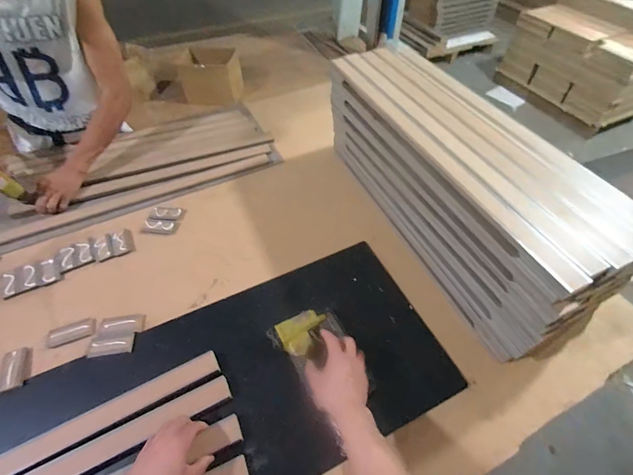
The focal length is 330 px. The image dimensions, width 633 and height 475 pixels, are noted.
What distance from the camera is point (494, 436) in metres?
0.570

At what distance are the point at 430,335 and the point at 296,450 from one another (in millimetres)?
320

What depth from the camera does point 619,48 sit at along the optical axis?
6.719ft

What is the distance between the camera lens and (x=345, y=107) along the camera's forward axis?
2.705ft

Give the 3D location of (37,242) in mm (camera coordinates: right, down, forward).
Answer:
(-639, 12, 767)

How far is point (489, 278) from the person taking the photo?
1.883 ft

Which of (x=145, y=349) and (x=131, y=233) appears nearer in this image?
(x=145, y=349)

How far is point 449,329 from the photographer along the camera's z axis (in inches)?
26.46

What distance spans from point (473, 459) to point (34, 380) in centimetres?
79.0

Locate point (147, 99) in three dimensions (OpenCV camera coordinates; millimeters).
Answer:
(-1013, -825, 2006)

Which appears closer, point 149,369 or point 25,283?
point 149,369

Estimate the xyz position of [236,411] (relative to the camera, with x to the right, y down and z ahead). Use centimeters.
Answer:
(-14.0, 30.4, 58.5)

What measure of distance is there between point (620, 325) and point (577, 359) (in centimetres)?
12.2

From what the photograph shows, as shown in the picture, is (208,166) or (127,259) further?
(208,166)

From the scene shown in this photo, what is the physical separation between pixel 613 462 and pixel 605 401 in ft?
0.687

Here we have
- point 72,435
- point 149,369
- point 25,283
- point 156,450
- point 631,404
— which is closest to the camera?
point 156,450

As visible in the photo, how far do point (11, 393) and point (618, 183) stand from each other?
8.641 ft

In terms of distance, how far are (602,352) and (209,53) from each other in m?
2.182

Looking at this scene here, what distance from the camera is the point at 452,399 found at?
60.4 centimetres

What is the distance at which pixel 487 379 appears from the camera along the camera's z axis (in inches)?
23.78

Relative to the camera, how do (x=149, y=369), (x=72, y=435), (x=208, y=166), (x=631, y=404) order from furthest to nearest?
1. (x=631, y=404)
2. (x=208, y=166)
3. (x=149, y=369)
4. (x=72, y=435)

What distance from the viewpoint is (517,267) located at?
499mm

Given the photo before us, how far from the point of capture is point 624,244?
1.532ft
